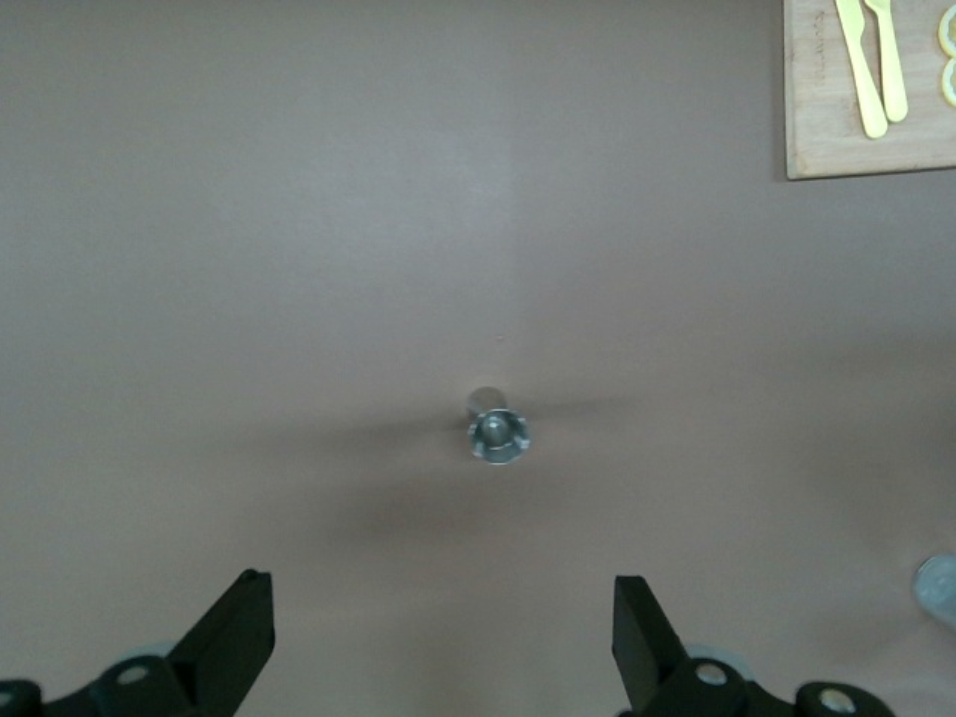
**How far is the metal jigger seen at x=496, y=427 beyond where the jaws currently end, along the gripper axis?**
351 mm

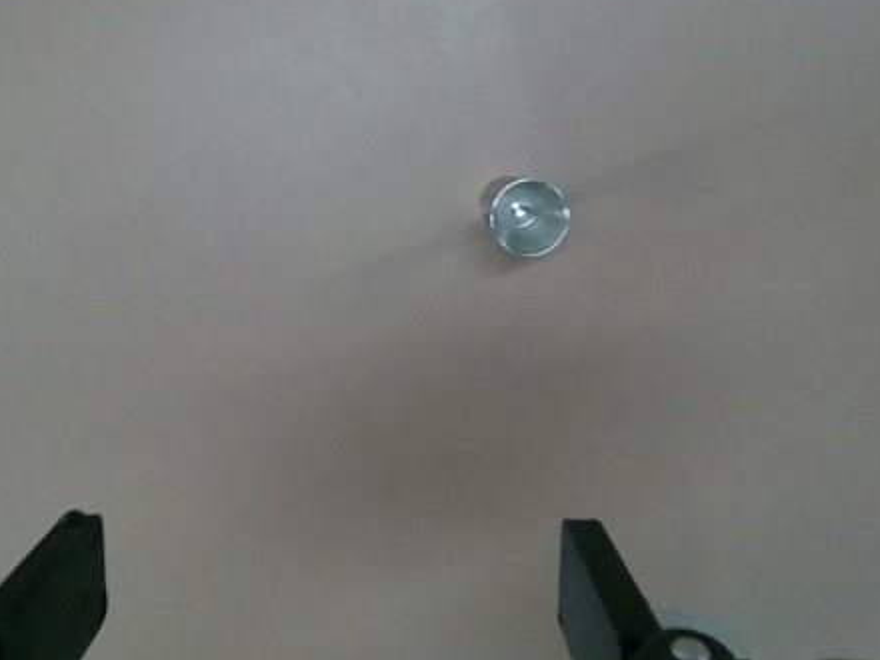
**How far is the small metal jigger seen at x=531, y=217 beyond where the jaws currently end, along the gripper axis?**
419 mm

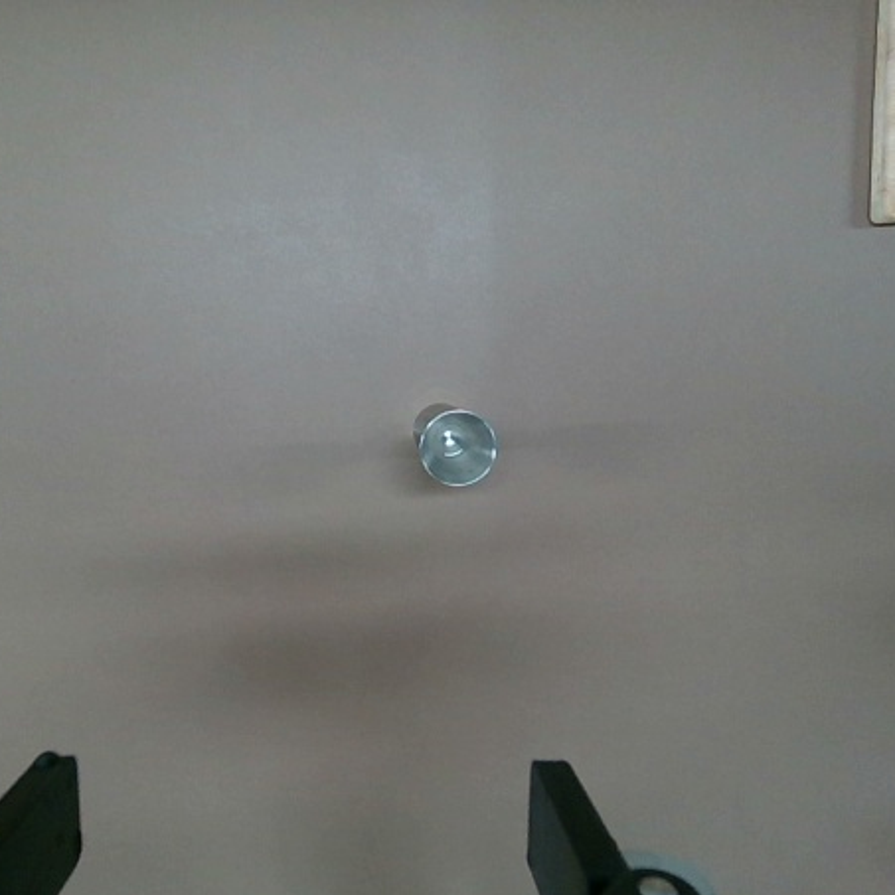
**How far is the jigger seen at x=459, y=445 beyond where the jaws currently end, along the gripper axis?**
369 mm

